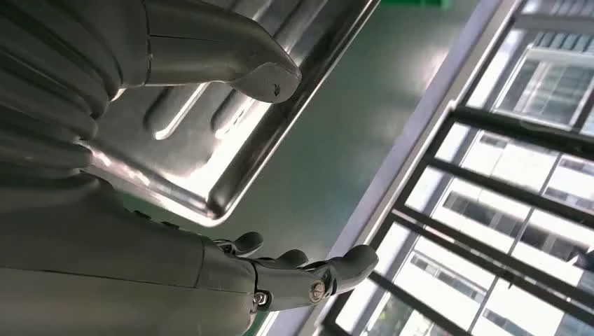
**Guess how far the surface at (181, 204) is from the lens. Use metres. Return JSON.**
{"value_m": 0.229}

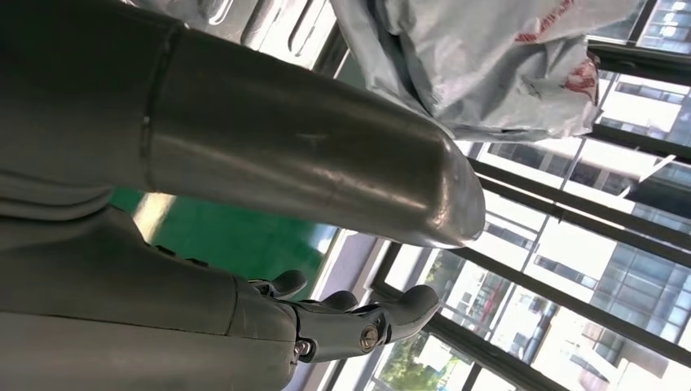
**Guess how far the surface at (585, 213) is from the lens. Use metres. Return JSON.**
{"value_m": 2.254}

